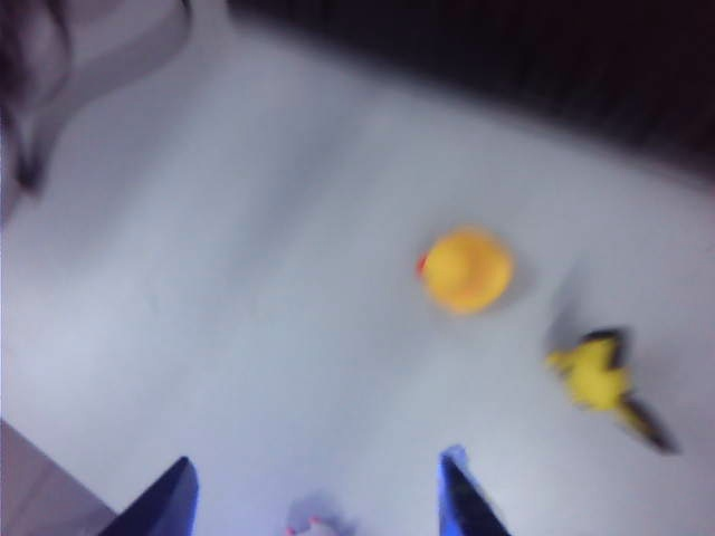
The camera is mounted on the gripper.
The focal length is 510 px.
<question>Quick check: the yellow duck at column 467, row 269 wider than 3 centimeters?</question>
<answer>Yes.</answer>
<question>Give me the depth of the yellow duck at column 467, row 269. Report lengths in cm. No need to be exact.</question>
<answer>Around 28 centimeters.</answer>
